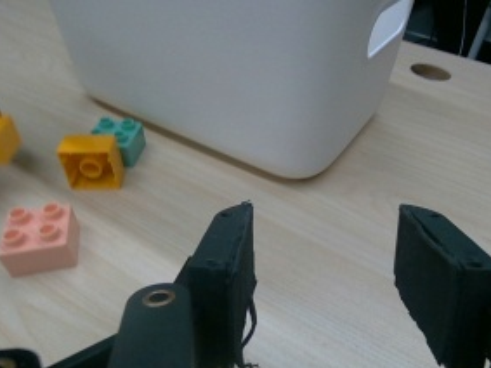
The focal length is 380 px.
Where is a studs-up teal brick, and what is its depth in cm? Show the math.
Pixel: (125, 129)
Edges: (107, 118), (139, 152)
Apparent span = √((139 − 107)² + (152 − 118)²) = 47 px
Actual span ≈ 3.3 cm
Distance from the camera = focal length × actual span ÷ apparent span = 380 × 3.3 ÷ 47 = 26.7 cm
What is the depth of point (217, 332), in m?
0.073
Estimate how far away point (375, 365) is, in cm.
18.1
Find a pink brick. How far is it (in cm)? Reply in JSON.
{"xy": [39, 243], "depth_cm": 19.1}
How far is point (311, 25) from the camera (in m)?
0.190
